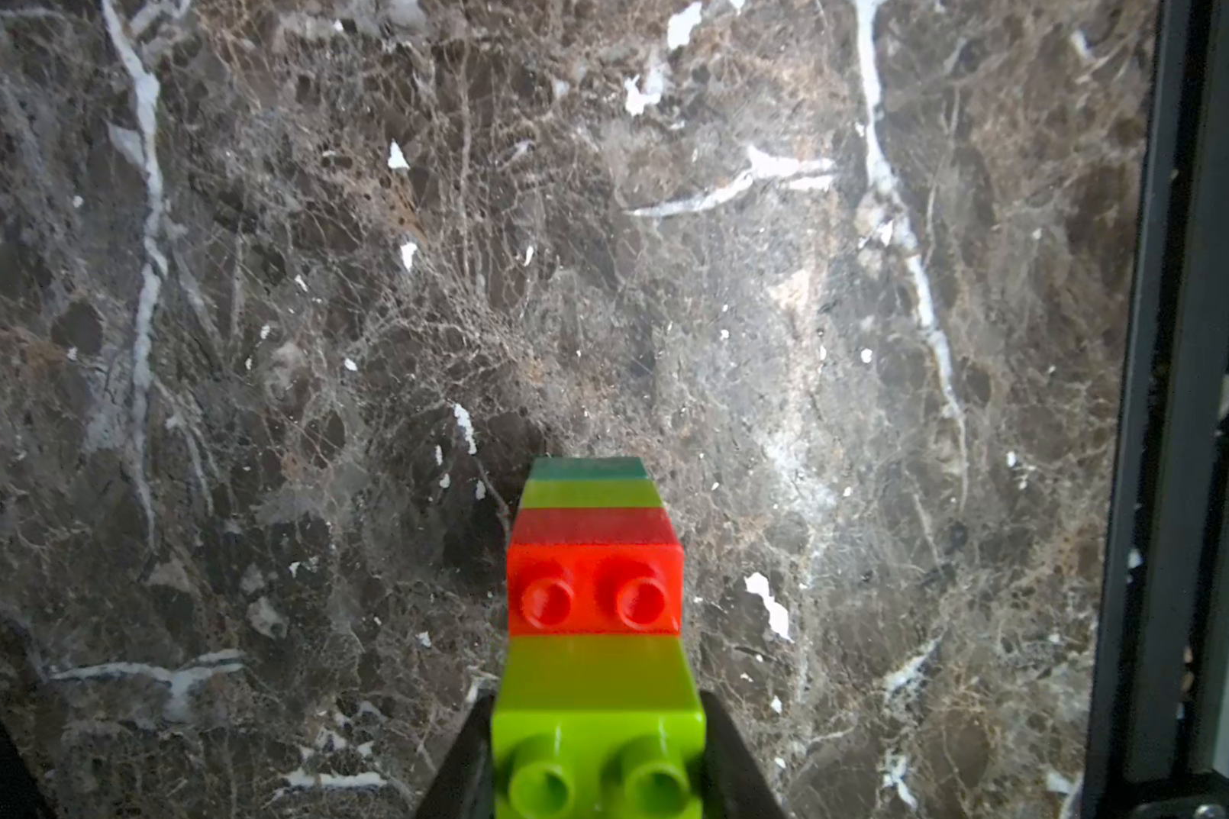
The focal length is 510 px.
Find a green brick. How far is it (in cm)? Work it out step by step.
Pixel: (601, 717)
Edges: (495, 765), (699, 765)
Size in the image = 699 - 495 = 204 px
Real size ~ 3.0 cm
Distance = focal length * real size / size in the image = 510 * 3.0 / 204 = 7.5 cm
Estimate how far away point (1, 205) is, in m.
0.163
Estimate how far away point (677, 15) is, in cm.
16.3
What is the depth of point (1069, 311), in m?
0.188
